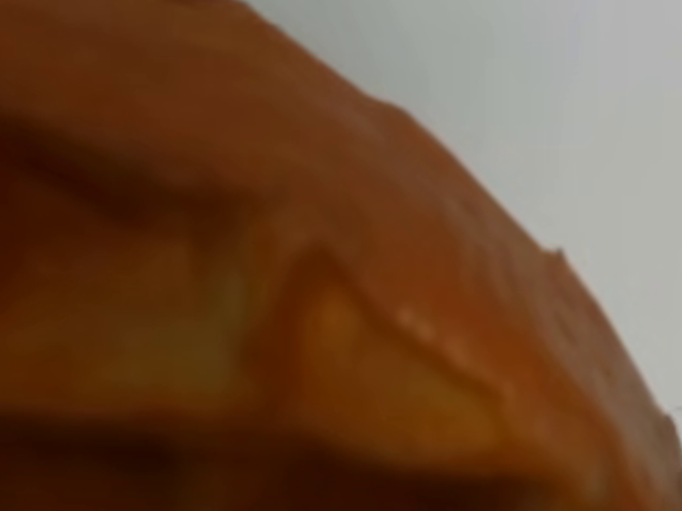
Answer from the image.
### Need depth of the spot at (108, 464) from the camera. Measure in cm.
8.4 cm

### how far away is the spot at (355, 61) from the spot at (380, 477)
Measure in cm.
20.0 cm

### Which lies at a shorter distance from the camera: the spot at (380, 477) or the spot at (611, 31)?
the spot at (380, 477)

### Compute the norm of the vector from the spot at (210, 458) to the spot at (108, 464). Measure in cm.
0.7 cm

